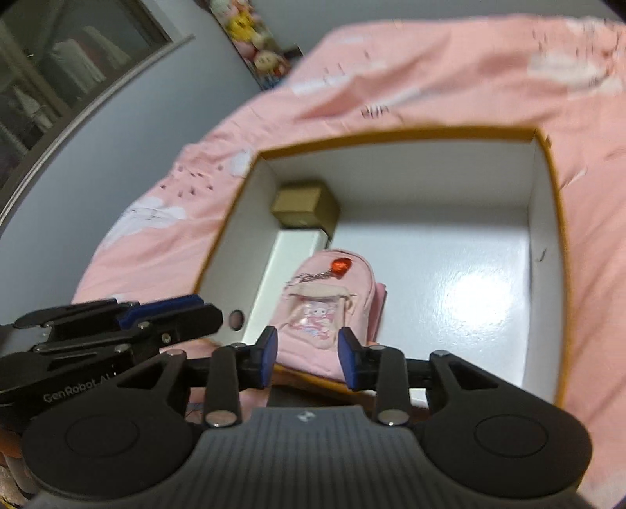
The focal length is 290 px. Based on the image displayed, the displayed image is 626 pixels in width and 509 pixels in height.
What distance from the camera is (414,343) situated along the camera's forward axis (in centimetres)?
25.2

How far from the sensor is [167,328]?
14.1 centimetres

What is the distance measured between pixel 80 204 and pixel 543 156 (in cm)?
149.2

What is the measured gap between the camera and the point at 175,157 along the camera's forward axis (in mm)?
1415

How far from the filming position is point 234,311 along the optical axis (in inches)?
12.02

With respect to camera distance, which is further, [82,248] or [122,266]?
[82,248]

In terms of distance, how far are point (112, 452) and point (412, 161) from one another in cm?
29.1

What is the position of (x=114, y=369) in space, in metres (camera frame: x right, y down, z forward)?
(-0.085, 0.046, 0.103)

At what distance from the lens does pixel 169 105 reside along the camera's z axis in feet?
4.293

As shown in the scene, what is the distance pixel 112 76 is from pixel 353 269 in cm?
169.6

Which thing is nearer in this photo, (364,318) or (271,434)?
(271,434)

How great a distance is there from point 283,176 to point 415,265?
0.184 metres

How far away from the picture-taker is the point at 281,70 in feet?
5.516

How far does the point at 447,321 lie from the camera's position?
246 millimetres

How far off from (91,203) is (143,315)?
4.303 feet

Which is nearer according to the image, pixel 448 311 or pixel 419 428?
pixel 419 428

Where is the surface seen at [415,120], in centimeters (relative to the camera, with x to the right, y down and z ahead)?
(15.2, -20.1, 35.5)

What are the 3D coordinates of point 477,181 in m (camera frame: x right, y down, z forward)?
(0.167, -0.081, 0.243)

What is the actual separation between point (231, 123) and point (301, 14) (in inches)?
60.57

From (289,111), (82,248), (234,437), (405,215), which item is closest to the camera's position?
(234,437)

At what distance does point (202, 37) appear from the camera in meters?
1.359

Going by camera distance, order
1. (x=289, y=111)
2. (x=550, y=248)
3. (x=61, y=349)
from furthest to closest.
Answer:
(x=289, y=111)
(x=550, y=248)
(x=61, y=349)

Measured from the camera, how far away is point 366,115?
44.6 centimetres
